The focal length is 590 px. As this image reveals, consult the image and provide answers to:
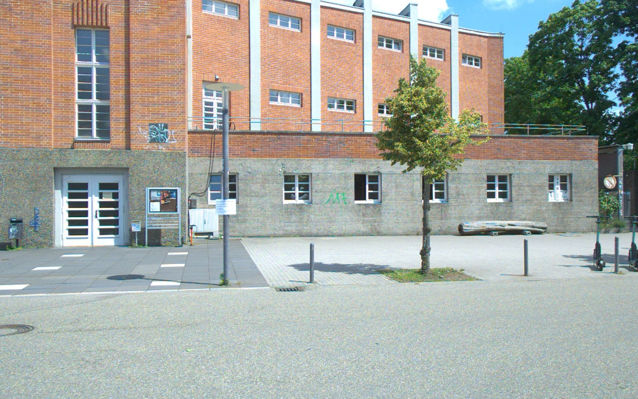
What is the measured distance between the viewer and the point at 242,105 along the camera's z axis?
25597 mm

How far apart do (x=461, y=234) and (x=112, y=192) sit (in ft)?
45.5

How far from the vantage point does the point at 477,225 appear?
24653mm

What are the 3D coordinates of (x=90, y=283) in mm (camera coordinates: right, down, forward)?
(-4730, 1651, 12263)

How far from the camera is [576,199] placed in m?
26.2

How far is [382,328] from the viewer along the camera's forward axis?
24.1 feet

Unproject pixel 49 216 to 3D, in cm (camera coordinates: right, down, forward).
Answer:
(-877, 52, 1928)

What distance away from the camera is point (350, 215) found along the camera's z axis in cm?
2421

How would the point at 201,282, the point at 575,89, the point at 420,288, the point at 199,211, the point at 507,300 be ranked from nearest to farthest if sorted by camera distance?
the point at 507,300, the point at 420,288, the point at 201,282, the point at 199,211, the point at 575,89

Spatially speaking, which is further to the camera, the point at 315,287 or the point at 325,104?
the point at 325,104

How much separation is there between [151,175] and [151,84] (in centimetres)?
293

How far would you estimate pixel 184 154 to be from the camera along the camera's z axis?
20.1 m

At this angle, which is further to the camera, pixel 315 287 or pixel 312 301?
pixel 315 287

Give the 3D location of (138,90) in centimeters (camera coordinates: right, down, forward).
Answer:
(-606, -348, 1987)

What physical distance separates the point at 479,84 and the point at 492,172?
1116 centimetres

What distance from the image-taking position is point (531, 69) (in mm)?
47139

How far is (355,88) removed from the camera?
96.4 feet

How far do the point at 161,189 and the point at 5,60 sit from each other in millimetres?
6235

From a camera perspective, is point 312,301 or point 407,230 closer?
point 312,301

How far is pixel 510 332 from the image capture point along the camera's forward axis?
279 inches

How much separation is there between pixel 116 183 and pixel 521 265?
43.2 feet

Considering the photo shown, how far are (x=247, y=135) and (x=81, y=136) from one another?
20.4ft

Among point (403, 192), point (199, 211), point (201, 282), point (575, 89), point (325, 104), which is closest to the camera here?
point (201, 282)
